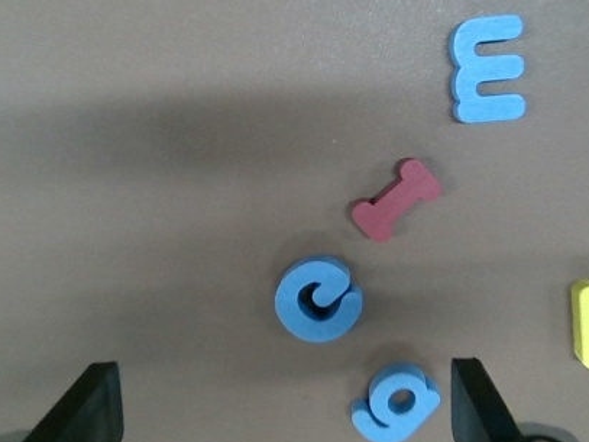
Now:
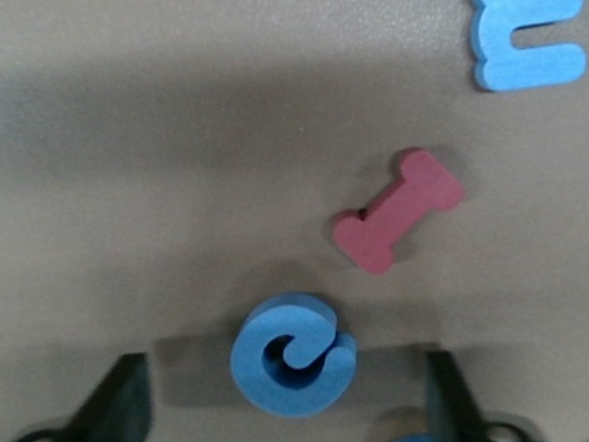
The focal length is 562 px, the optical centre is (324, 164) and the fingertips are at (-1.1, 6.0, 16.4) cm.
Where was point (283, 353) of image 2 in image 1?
[312, 295]
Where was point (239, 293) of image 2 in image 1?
[280, 253]
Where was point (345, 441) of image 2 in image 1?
[350, 361]
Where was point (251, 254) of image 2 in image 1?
[293, 226]
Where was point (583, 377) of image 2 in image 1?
[520, 325]
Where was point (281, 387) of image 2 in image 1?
[309, 319]
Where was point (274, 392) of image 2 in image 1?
[304, 322]
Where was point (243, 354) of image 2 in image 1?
[285, 294]
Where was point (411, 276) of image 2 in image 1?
[404, 246]
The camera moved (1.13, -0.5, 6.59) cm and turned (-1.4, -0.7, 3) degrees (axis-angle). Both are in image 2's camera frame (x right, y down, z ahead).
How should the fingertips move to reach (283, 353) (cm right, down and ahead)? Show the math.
In image 1: (312, 295)
Lens distortion: small
Corrected for the turn = (312, 295) rotated by (1.4, 0.7, -3) degrees = (325, 281)
Shift in y = 281 - 353 = -72 px
Pixels from centre = 281 - 164 = 117 px
Depth = (focal length · move down - pixels from centre · move ahead) / shift = (562 · (-0.5) - 117 · 6.59) / (-72) = (-281 - 771.03) / (-72) = -1052.03 / (-72) = 14.6 cm
Right of the camera = (x - centre x) · depth / focal length = (283 - 324) · 14.6 / 562 = -1.1 cm
Down from the camera = (y - centre y) · depth / focal length = (353 - 164) · 14.6 / 562 = 4.9 cm
Offset = (right, down, depth) - fingertips = (-1.1, 4.9, 14.6) - (-1.1, 6.0, 16.4) = (0.0, -1.1, -1.8) cm
Is that point where the fingertips would close? maybe
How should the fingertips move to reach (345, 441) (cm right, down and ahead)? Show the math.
In image 1: (350, 361)
Lens distortion: small
Corrected for the turn = (350, 361) rotated by (1.4, 0.7, -3) degrees = (366, 344)
Shift in y = 344 - 441 = -97 px
Pixels from centre = 344 - 164 = 180 px
Depth = (focal length · move down - pixels from centre · move ahead) / shift = (562 · (-0.5) - 180 · 6.59) / (-97) = (-281 - 1186.2) / (-97) = -1467.2 / (-97) = 15.1 cm
Right of the camera = (x - centre x) · depth / focal length = (345 - 324) · 15.1 / 562 = 0.6 cm
Down from the camera = (y - centre y) · depth / focal length = (441 - 164) · 15.1 / 562 = 7.4 cm
Offset = (right, down, depth) - fingertips = (0.6, 7.4, 15.1) - (-1.1, 6.0, 16.4) = (1.7, 1.4, -1.3) cm
Is that point where the fingertips would close? maybe
